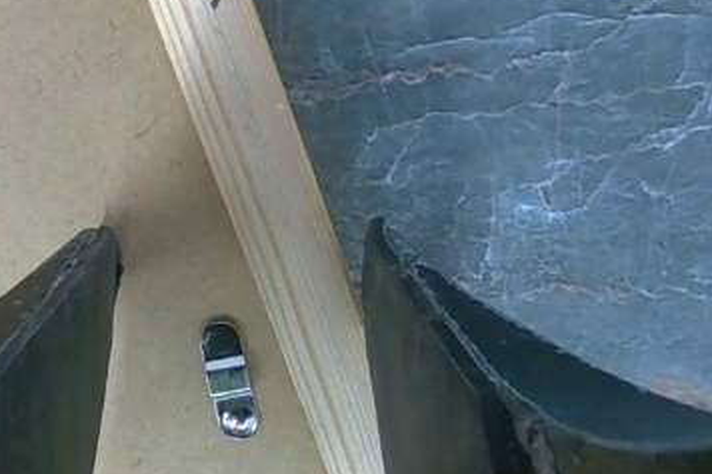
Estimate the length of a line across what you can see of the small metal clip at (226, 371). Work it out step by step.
Physical size ≈ 2.4 cm
Edges: (215, 320), (241, 437)
Size in the image = √((241 - 215)² + (437 - 320)²) = 120 px
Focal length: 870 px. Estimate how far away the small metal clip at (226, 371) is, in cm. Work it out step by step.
Distance from the camera = focal length × physical size / size in the image = 870 × 2.4 / 120 = 17.4 cm
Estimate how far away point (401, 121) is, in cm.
16.0
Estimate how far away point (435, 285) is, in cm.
11.3
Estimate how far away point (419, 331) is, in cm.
10.2
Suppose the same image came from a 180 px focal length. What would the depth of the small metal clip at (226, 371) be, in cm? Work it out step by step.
Distance from the camera = focal length × physical size / size in the image = 180 × 2.4 / 120 = 3.6 cm
